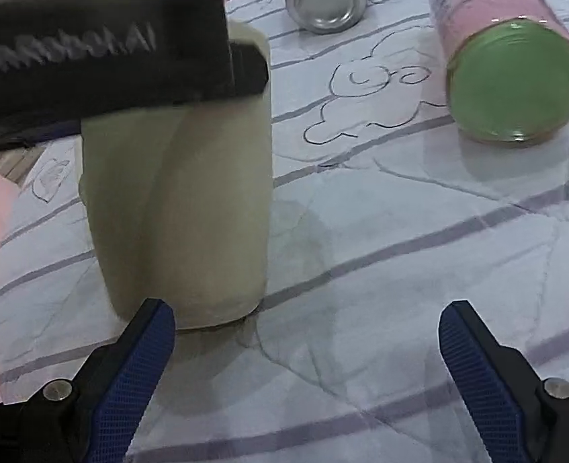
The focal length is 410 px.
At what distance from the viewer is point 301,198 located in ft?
0.645

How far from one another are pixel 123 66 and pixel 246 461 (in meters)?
0.123

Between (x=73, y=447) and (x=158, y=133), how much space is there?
9.5cm

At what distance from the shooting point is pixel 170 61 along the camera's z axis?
73mm

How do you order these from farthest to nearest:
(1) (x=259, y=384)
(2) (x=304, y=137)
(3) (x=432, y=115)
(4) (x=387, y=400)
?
1. (2) (x=304, y=137)
2. (3) (x=432, y=115)
3. (1) (x=259, y=384)
4. (4) (x=387, y=400)

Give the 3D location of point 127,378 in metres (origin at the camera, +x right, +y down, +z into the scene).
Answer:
(-0.036, 0.034, 0.086)

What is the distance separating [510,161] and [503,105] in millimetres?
25

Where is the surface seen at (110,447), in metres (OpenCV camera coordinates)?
(-0.037, 0.046, 0.073)

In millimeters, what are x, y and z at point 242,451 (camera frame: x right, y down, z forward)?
(-15, 76, 128)

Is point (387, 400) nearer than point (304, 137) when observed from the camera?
Yes

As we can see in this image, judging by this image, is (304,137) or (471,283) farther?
(304,137)

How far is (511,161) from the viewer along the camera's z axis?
0.162m

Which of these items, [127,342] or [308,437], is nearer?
[127,342]

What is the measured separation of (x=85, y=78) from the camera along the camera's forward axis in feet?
0.198

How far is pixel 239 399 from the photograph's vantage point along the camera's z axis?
0.467 ft

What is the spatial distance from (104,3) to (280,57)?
0.263 meters

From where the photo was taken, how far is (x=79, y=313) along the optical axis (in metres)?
0.202

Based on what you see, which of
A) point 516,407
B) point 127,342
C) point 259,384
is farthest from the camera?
point 259,384

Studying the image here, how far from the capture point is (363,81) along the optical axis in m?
0.242

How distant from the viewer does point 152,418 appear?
0.148 m

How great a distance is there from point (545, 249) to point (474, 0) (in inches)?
4.31

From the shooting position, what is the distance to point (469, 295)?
13.5cm

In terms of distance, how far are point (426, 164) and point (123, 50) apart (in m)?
0.148
